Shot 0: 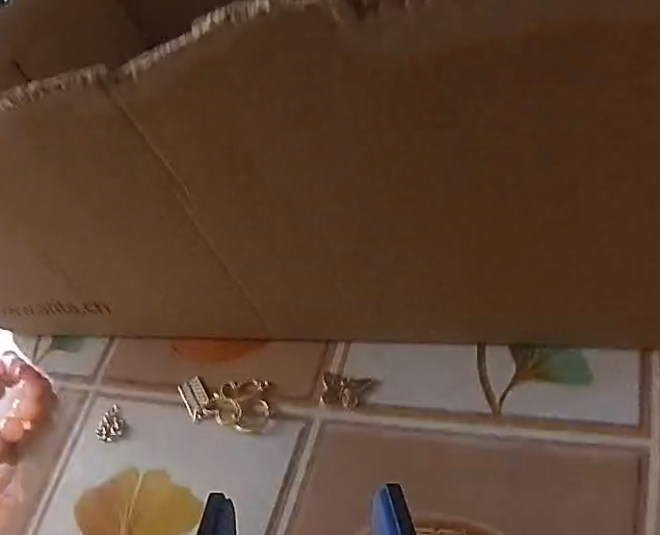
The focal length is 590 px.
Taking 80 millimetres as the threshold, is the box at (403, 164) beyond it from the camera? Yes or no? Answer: Yes.
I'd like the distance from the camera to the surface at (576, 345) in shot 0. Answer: About 166 millimetres.
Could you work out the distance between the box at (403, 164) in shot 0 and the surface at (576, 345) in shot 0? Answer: About 82 millimetres.
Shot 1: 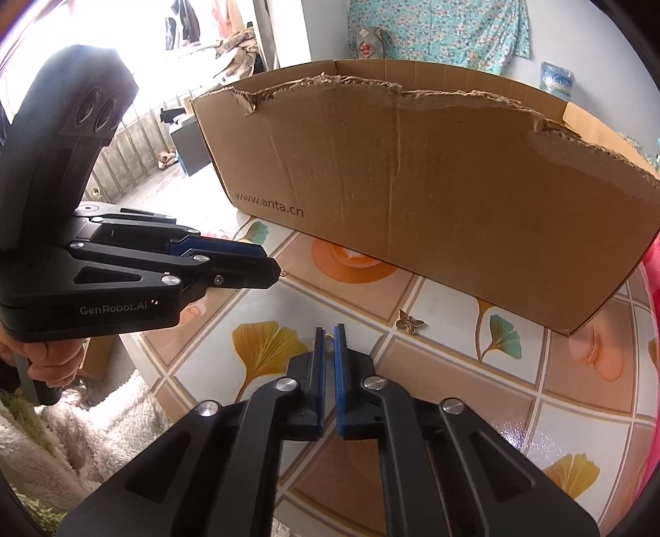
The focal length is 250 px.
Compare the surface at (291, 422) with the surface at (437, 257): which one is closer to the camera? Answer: The surface at (291, 422).
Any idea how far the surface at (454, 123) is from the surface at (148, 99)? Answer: About 2599 millimetres.
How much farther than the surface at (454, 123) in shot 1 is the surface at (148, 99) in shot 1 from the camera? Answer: About 1359 millimetres.
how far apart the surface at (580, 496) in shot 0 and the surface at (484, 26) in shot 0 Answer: About 117 millimetres.
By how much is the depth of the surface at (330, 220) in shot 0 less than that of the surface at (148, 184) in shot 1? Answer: 1447 millimetres.
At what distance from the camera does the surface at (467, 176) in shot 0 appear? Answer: About 128 millimetres.
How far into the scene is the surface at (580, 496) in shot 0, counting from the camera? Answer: About 139 millimetres.
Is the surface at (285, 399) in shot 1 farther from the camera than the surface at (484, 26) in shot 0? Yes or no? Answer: No.
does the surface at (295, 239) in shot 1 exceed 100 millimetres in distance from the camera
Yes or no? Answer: Yes.
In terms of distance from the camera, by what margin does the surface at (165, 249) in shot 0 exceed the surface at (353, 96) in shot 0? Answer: About 60 millimetres.
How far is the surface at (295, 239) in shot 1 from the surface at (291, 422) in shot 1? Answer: About 140 millimetres.
